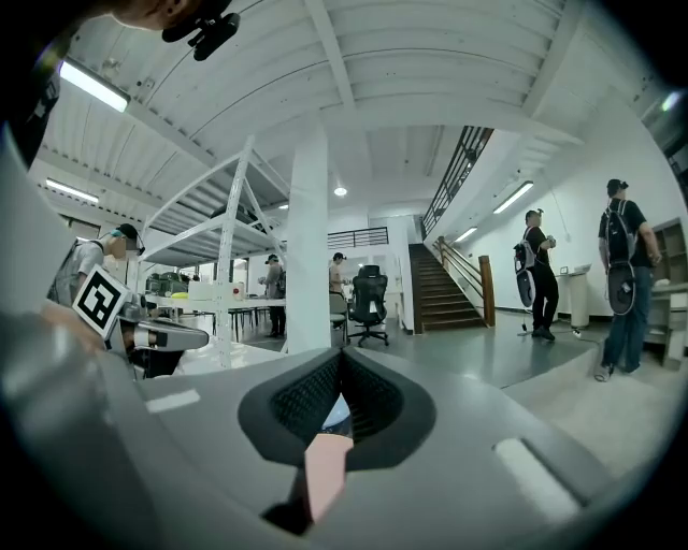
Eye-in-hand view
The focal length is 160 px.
[request] Estimate the distance between the camera and the surface at <224, 266>. Roughly is fine. Reply in plain English.
[reply] Looks like 0.6 m.
[request] Estimate the distance between the camera and the surface at <241, 232>. Roughly is fine. Reply in plain English.
[reply] Looks like 0.9 m.
[request] Estimate the distance between the camera and the surface at <345, 337>. Roughly is fine. Reply in plain English.
[reply] Looks like 2.4 m.
[request] Estimate the distance between the camera and the surface at <367, 298>. Roughly is fine. Reply in plain English.
[reply] Looks like 2.3 m.
[request] Estimate the distance between the camera and the surface at <303, 183>. Roughly is fine. Reply in plain English.
[reply] Looks like 1.1 m.
[request] Estimate the distance between the camera and the surface at <455, 326>. Roughly is fine. Reply in plain English.
[reply] Looks like 2.5 m.
[request] What's the length of the vector from the surface at <241, 232> to the surface at <455, 326>? Roughly is fine. Reply in plain English.
[reply] It comes to 3.3 m.
